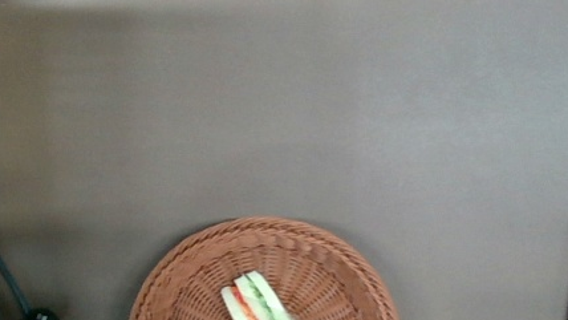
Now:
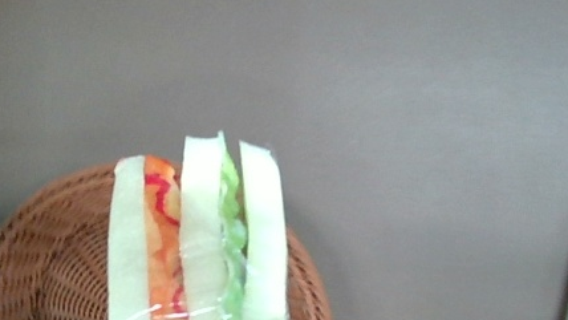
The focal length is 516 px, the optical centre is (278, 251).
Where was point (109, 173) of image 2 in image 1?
[226, 228]
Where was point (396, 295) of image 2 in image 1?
[442, 296]
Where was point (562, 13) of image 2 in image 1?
[552, 73]
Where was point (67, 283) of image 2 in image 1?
[192, 311]
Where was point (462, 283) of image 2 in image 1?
[493, 283]
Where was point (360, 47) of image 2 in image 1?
[401, 112]
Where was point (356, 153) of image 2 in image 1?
[404, 192]
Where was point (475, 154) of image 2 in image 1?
[495, 184]
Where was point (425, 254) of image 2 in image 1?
[462, 263]
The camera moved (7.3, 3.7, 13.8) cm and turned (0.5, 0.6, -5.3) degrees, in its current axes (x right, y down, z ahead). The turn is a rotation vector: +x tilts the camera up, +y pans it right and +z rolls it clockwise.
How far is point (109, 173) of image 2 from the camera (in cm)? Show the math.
Same point in image 1: (226, 228)
Lens distortion: small
Corrected for the turn = (226, 228) rotated by (-0.5, -0.6, 5.3) degrees = (223, 228)
Parallax in x = 223 - 109 = 114 px
Pixels from centre = 223 - 278 = -55 px
Depth = (focal length * move right - pixels from centre * move ahead) / parallax = (516 * 7.3 - (-55) * 13.8) / 114 = (3766.8 - (-759)) / 114 = 4525.8 / 114 = 39.7 cm
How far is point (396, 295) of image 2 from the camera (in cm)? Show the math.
Same point in image 1: (442, 296)
Lens distortion: small
Corrected for the turn = (442, 296) rotated by (-0.5, -0.6, 5.3) degrees = (431, 315)
Parallax in x = 431 - 396 = 35 px
Pixels from centre = 431 - 278 = 153 px
Depth = (focal length * move right - pixels from centre * move ahead) / parallax = (516 * 7.3 - 153 * 13.8) / 35 = (3766.8 - 2111.4) / 35 = 1655.4 / 35 = 47.3 cm
